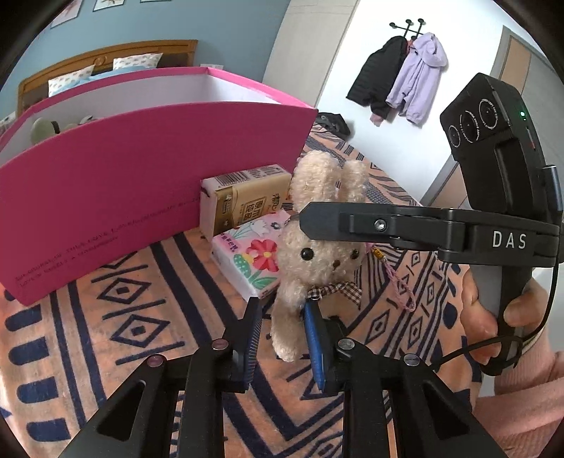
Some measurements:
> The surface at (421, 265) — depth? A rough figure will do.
242 millimeters
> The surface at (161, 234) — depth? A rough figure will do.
152 millimeters
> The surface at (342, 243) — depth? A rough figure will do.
115 millimeters
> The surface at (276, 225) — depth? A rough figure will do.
168 millimeters
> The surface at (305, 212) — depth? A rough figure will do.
104 millimeters
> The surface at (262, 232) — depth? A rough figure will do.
159 millimeters
